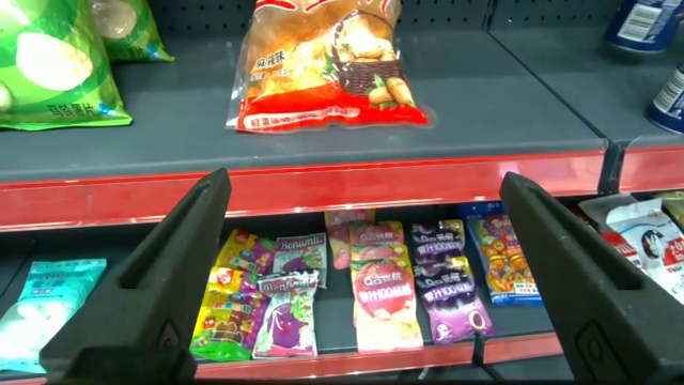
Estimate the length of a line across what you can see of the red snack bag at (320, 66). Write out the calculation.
Actual span: about 15.1 cm
Endpoints: (238, 66), (400, 66)
Apparent span = 400 - 238 = 162 px
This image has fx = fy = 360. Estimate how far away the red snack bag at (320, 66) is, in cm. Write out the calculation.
Depth = focal length * actual span / apparent span = 360 * 15.1 / 162 = 33.6 cm
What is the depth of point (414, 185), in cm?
30.5
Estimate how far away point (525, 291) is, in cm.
64.4
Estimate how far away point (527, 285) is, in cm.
64.9
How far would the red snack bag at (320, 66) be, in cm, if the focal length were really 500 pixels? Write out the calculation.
Depth = focal length * actual span / apparent span = 500 * 15.1 / 162 = 46.6 cm
